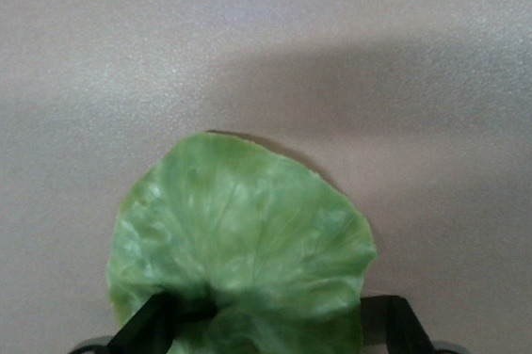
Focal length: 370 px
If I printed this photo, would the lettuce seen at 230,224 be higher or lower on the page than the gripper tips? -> Higher
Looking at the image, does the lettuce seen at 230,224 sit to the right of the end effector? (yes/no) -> No
